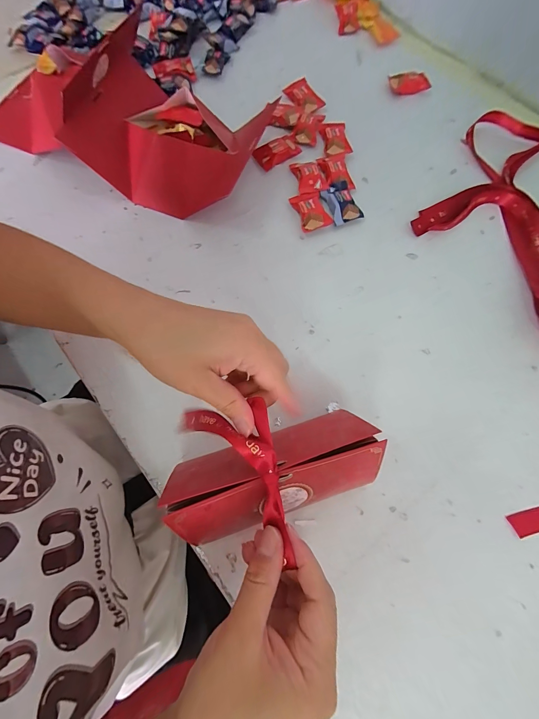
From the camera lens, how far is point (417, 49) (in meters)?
0.46

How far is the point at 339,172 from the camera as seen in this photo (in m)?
0.37

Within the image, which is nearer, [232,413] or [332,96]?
[232,413]

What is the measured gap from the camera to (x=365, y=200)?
1.241ft

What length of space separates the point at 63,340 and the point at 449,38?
0.70m

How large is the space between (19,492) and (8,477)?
1.1 centimetres

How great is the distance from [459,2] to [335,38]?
176 mm

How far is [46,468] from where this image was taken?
0.21 metres

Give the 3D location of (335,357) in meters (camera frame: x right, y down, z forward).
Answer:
(0.070, -0.002, 0.319)

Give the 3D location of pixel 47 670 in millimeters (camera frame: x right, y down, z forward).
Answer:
(-120, 168, 163)

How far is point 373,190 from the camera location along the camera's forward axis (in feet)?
1.27

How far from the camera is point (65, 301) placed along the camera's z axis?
0.19 meters

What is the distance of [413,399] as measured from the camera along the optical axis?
0.31 meters

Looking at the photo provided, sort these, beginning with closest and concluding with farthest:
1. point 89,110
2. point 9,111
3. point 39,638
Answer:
point 39,638 → point 89,110 → point 9,111

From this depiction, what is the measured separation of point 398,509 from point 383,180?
0.39m

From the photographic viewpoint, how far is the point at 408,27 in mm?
472

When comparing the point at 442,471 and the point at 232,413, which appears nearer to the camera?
the point at 232,413

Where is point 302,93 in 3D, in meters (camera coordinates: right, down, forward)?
(0.045, -0.363, 0.412)

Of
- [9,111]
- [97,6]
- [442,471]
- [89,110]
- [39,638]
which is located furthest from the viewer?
[97,6]

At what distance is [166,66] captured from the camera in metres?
0.42

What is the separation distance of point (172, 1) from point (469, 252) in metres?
0.57

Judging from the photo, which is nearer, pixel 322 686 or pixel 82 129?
pixel 322 686

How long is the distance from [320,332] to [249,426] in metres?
0.16
